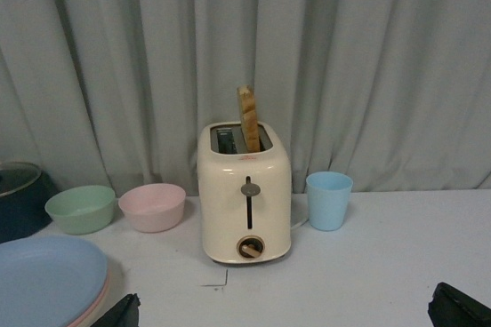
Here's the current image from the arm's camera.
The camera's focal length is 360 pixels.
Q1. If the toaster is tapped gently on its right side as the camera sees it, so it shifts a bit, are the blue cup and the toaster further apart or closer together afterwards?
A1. further apart

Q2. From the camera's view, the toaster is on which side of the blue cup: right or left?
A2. left

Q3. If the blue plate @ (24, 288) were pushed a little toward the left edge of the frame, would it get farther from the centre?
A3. yes

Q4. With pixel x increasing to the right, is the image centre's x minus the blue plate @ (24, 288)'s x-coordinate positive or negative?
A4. positive

